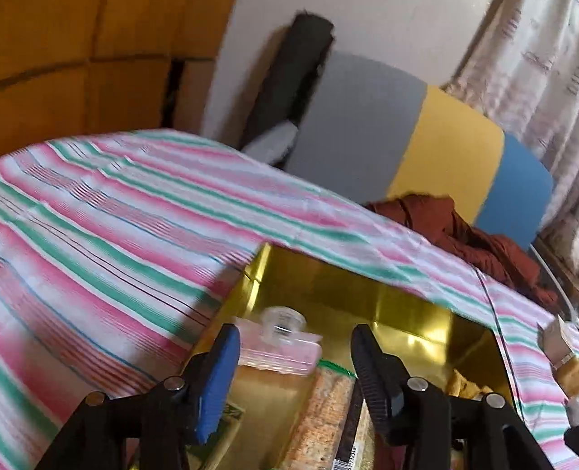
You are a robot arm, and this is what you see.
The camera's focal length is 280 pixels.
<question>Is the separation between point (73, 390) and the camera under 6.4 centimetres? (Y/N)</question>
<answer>N</answer>
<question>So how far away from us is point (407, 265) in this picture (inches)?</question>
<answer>14.5 inches</answer>
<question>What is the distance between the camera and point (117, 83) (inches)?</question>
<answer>22.7 inches</answer>
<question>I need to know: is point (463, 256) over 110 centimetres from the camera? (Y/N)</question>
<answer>N</answer>
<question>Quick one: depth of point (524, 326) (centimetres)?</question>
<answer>34.6 centimetres</answer>
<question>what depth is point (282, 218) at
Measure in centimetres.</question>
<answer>37.8 centimetres</answer>
